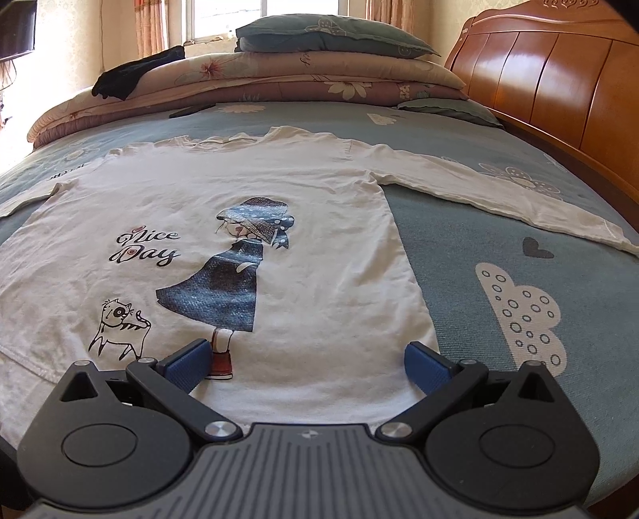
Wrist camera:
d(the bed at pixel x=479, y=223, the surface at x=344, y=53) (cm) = 89
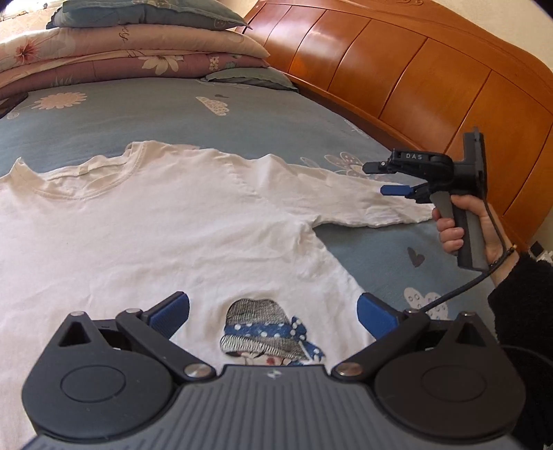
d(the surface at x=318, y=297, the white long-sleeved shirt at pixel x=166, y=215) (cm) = 17
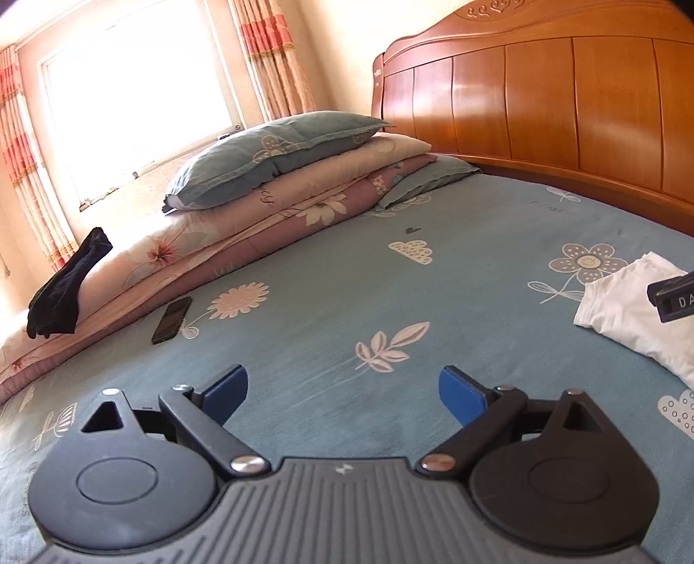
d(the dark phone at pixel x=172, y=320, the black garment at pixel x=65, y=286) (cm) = 35
